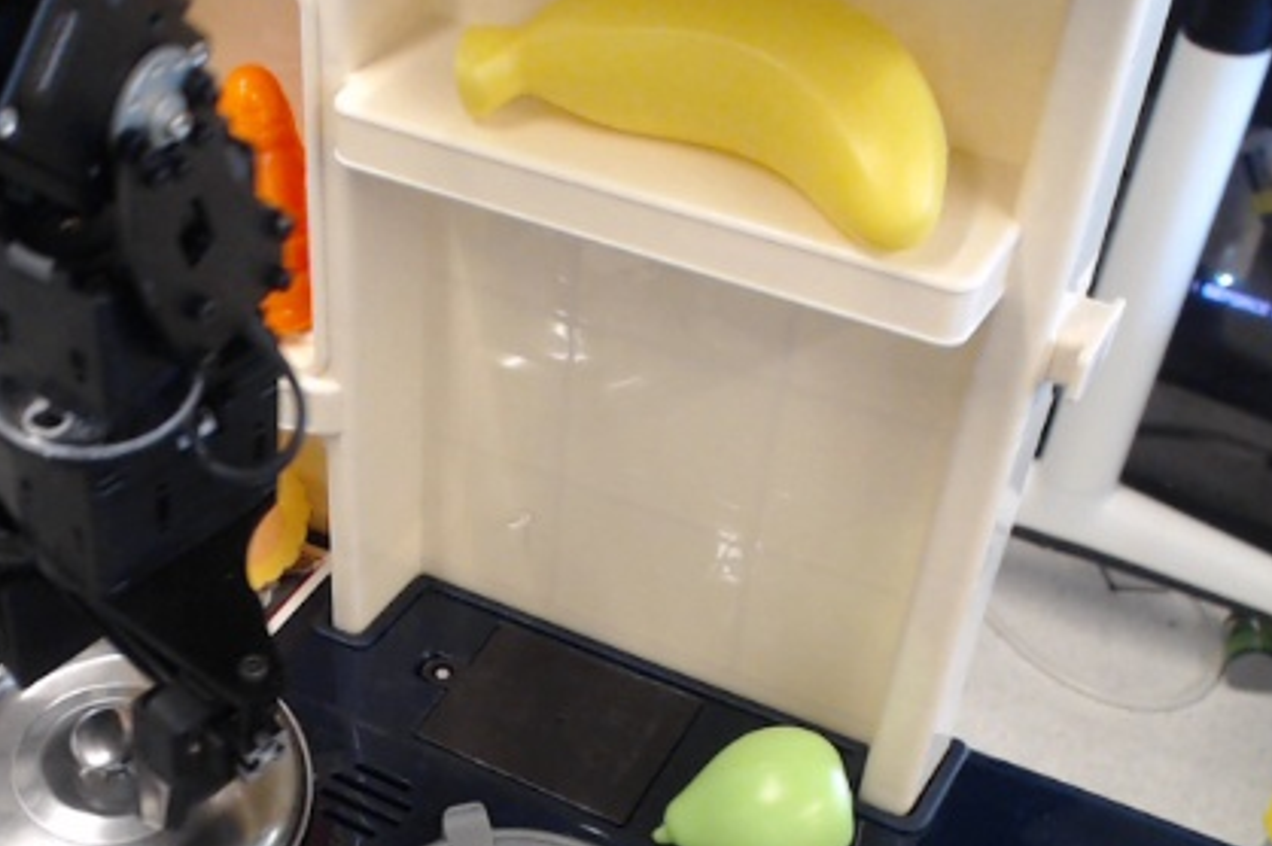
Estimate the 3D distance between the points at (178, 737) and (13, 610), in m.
0.067
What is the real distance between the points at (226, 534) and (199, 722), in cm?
3.9
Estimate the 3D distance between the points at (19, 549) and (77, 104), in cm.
15.2
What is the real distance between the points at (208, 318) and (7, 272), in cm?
3.4
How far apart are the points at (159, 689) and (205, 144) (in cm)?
12.0
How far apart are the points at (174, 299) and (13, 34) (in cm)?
6.3
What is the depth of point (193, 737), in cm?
36.6
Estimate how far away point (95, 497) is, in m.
0.335
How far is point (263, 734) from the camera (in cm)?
36.5
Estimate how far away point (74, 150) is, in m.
0.262
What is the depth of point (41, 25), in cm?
24.3
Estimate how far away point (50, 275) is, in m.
0.300
